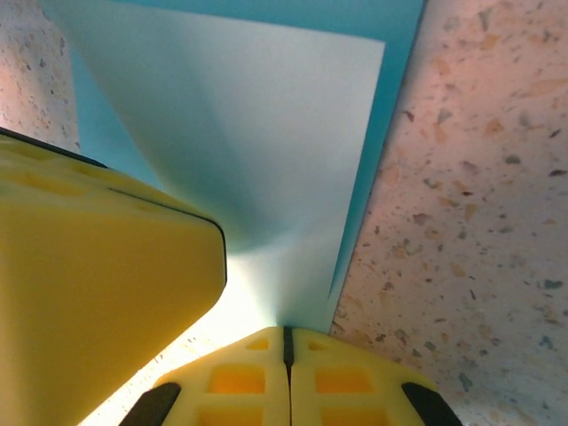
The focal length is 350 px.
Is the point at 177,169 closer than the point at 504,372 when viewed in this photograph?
No

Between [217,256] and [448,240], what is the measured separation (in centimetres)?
4.3

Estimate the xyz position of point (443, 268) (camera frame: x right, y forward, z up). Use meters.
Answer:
(0.030, 0.066, -0.010)

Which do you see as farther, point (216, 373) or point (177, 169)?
point (177, 169)

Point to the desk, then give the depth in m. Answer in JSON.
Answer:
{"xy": [471, 222], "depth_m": 0.061}

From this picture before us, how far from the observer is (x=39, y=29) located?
4.12 inches

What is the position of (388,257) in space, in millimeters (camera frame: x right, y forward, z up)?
(21, 72, -8)

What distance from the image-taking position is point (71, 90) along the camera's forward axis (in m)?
0.106

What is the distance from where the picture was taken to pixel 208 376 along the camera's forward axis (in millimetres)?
65

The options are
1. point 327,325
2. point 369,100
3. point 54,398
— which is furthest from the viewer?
point 327,325

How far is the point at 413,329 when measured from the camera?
74 mm

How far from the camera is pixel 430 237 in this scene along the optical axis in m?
0.066

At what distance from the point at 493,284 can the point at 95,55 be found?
4.42 inches

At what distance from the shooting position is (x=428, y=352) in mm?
74

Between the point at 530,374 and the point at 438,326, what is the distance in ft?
0.057

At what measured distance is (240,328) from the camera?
10.3 cm

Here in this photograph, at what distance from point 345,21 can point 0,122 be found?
14.4cm

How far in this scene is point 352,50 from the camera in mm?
62
